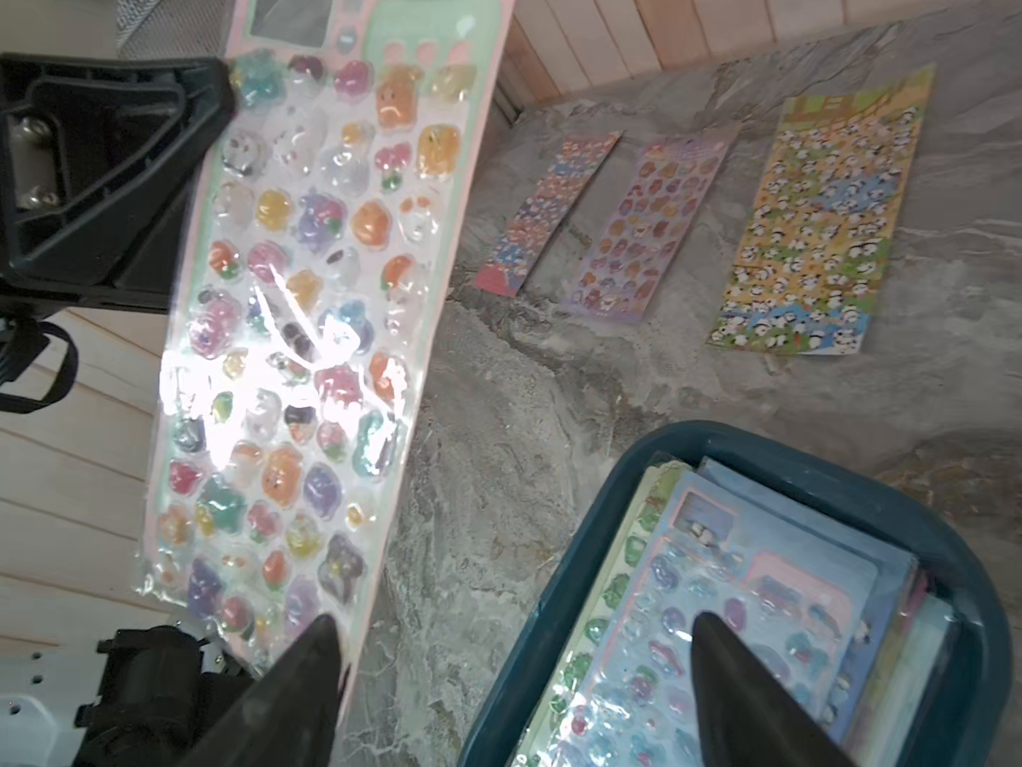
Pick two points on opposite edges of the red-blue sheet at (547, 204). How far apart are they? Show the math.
Real span ≈ 21.8 cm
Edges: (489, 291), (593, 136)
Span in the image = √((593 - 489)² + (291 - 136)²) = 187 px
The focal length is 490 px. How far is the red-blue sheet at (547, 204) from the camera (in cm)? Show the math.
Depth = focal length · real span / span in the image = 490 · 21.8 / 187 = 57.1 cm
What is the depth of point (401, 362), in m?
0.119
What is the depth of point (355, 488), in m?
0.125
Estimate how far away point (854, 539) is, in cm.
21.8
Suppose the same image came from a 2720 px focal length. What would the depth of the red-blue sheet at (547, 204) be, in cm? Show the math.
Depth = focal length · real span / span in the image = 2720 · 21.8 / 187 = 317.1 cm
